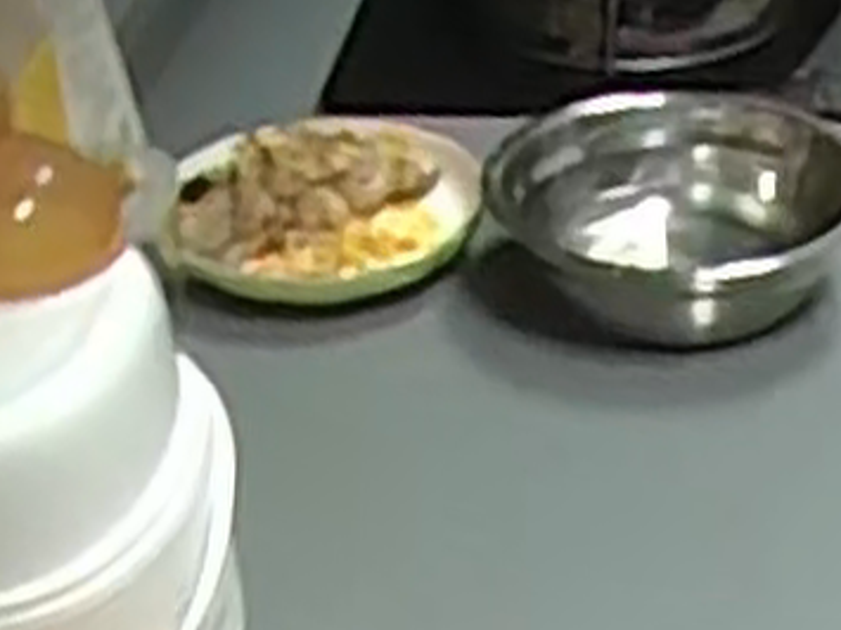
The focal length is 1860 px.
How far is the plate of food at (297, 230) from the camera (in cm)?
102.1
